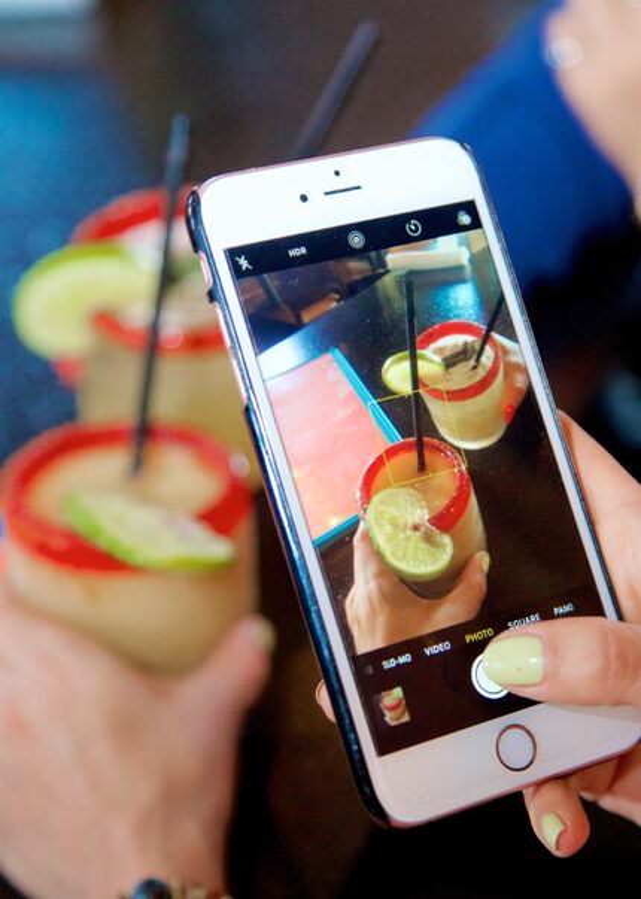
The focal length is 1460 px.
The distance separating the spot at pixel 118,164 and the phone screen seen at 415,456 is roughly 25.4cm.
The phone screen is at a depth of 35.2cm.
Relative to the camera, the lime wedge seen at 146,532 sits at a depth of 45.2cm.
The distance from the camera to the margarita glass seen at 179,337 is 48.4cm.
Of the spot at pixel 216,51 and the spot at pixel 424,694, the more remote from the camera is the spot at pixel 216,51.
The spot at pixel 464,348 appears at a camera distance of 36.2cm.
